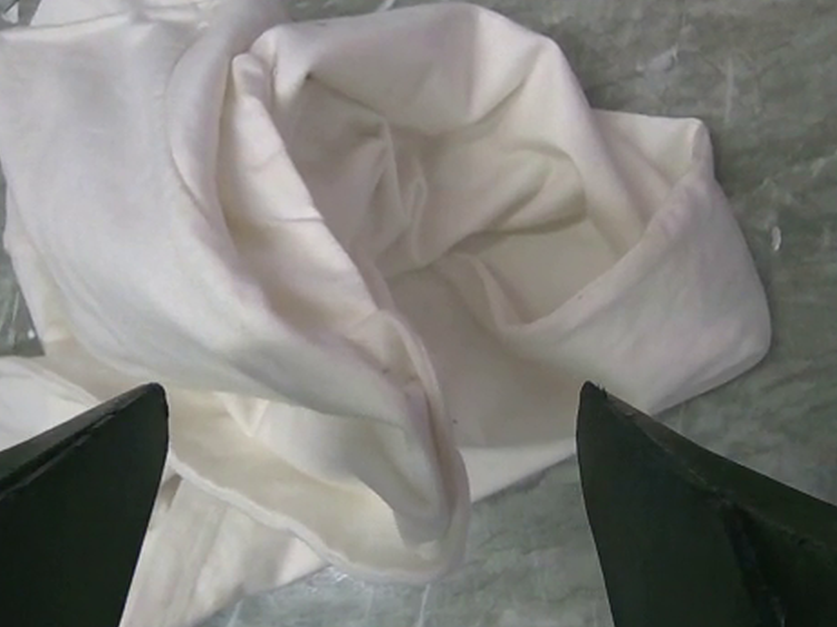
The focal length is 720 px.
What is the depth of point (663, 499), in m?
0.100
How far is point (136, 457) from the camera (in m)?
0.133
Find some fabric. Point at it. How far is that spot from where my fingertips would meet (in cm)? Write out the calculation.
Where the fingertips would meet: pixel (367, 406), depth ≈ 14.9 cm
Fabric: pixel (372, 238), depth ≈ 26.1 cm
Forward = object depth − fingertip depth = 26.1 − 14.9 = 11.2 cm
Right of the fingertips ≈ -0.2 cm
Down from the fingertips ≈ -4.7 cm
Straight-line distance = √(forward² + right² + down²) = √(11.2² + (-0.2)² + (-4.7)²) = 12.1 cm
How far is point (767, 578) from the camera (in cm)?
7.3
